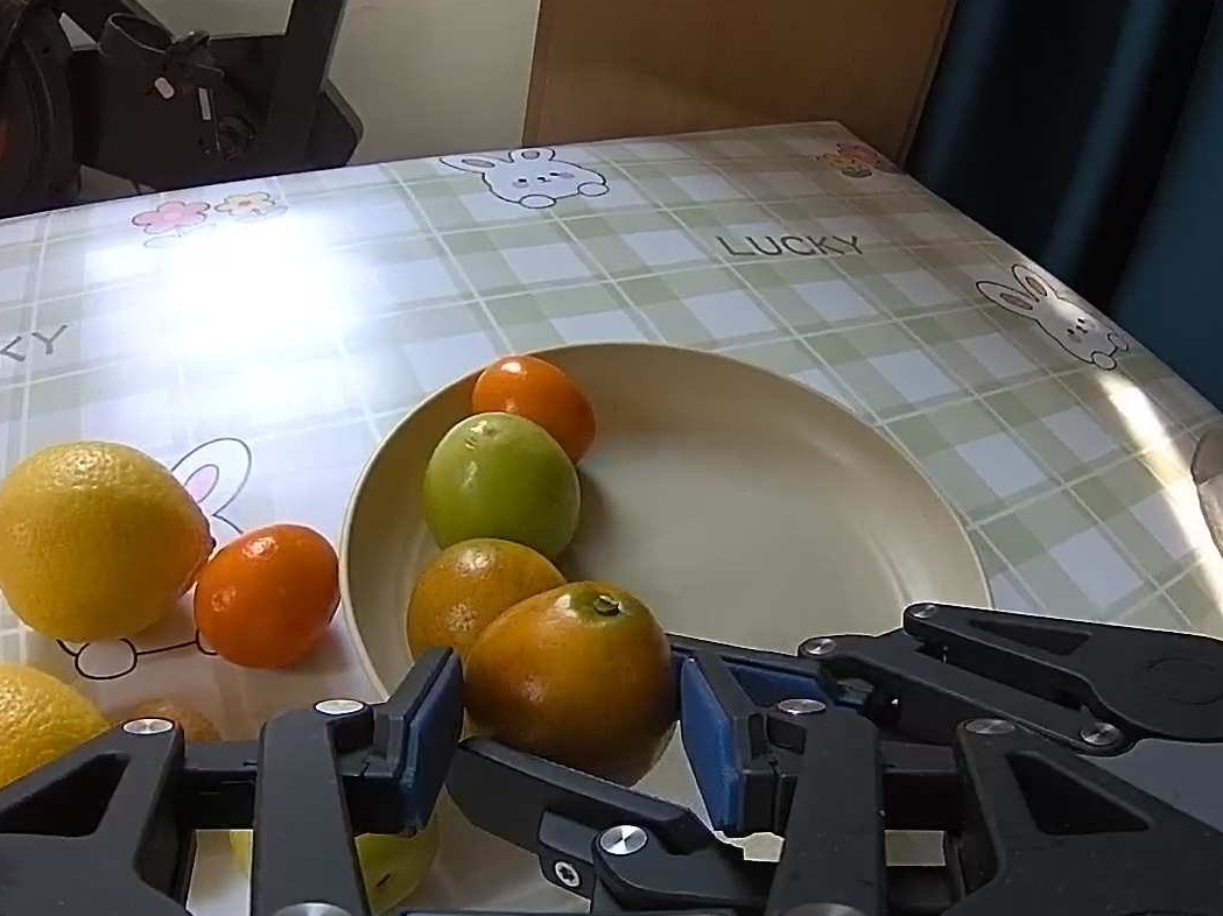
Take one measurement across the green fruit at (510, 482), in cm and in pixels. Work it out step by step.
Real size ≈ 4.4 cm
Endpoints: (425, 476), (578, 488)
Size in the image = √((578 - 425)² + (488 - 476)²) = 153 px
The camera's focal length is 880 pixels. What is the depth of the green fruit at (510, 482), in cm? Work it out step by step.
Depth = focal length × real size / size in the image = 880 × 4.4 / 153 = 25.3 cm
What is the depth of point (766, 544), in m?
0.286
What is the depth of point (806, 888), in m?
0.066
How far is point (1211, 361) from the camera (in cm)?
43.2
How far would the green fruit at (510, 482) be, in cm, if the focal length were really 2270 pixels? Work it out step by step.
Depth = focal length × real size / size in the image = 2270 × 4.4 / 153 = 65.3 cm
